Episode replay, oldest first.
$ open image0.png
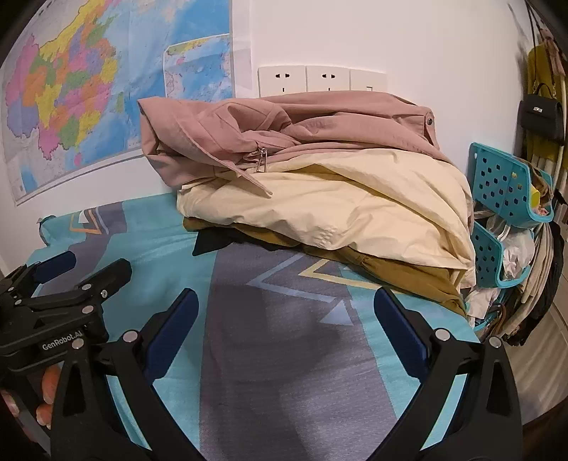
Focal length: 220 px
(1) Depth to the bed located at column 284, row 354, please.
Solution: 199 millimeters
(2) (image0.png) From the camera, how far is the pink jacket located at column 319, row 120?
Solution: 306 millimeters
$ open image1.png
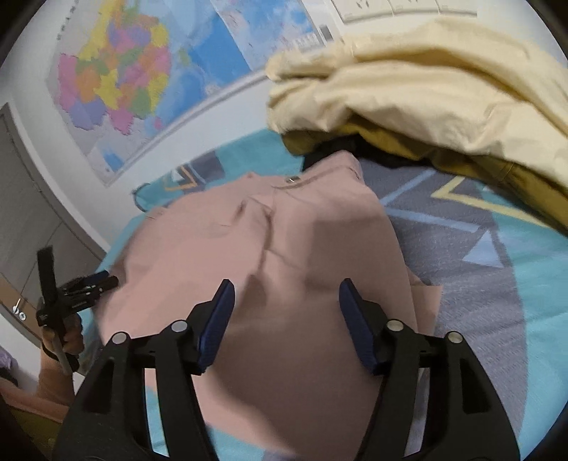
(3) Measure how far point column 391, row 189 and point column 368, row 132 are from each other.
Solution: 60 millimeters
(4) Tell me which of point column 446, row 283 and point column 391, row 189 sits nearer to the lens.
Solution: point column 446, row 283
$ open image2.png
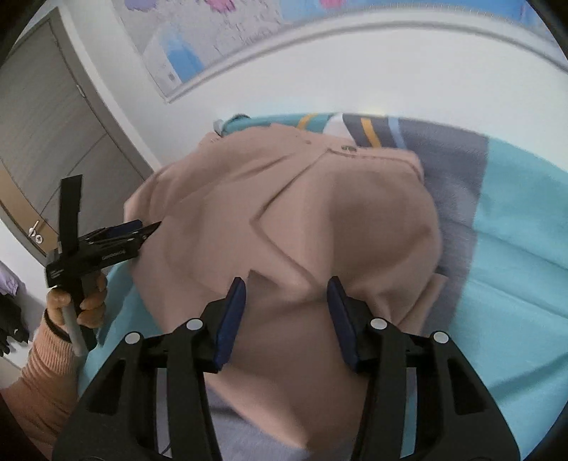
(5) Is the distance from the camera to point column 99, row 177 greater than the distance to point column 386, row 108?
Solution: yes
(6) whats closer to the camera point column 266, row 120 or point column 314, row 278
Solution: point column 314, row 278
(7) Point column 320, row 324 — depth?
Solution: 99 millimeters
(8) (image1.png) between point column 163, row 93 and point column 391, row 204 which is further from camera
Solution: point column 163, row 93
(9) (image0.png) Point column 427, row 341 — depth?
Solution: 62 millimeters
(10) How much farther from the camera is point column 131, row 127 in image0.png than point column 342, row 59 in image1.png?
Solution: 169 millimeters
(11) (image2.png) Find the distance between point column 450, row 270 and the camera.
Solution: 113 millimeters
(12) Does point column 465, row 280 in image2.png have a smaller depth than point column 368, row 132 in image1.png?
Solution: yes
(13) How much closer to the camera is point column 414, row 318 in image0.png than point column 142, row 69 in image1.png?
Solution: 232 millimeters
